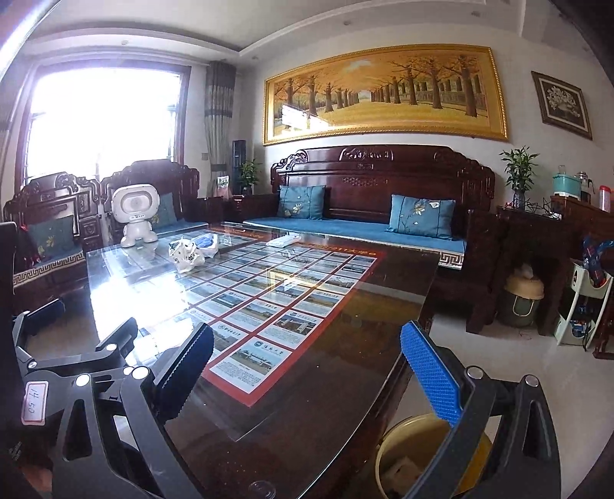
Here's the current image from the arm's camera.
Q1. Looking at this photo, what's the depth of the point at <474, 196>? A rough figure will do.
A1. 5 ft

Q2. Could you estimate how far the point at <327, 142> is from the camera? A rough figure will do.
A2. 7 ft

Q3. Can you estimate how far the point at <226, 95> is from the point at <154, 104>? A rough figure will do.
A3. 3 ft

Q4. Is it the case that the point at <490, 234> lies farther from the camera than the point at <226, 95>? (Y/N)
A4. N

Q5. What is the direct line distance between the point at <327, 142> and the point at <474, 196>? A rough figure will do.
A5. 5 ft

Q6. What's the distance from my viewpoint to the point at <154, 104>? A rough figure will do.
A6. 6 ft

Q7. Please report the distance between the lens and the point at <160, 329>. A rough figure will do.
A7. 1 ft

